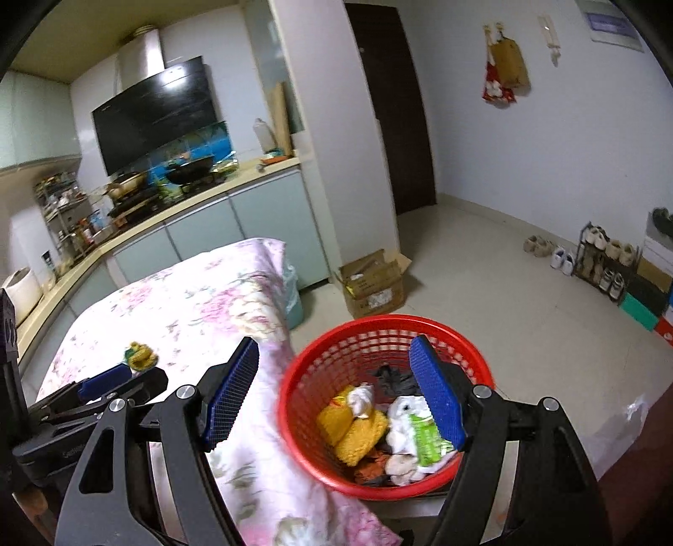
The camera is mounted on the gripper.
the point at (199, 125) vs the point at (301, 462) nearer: the point at (301, 462)
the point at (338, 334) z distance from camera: 29.2 centimeters
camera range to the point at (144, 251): 106.2 centimeters
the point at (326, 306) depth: 138.9 centimeters
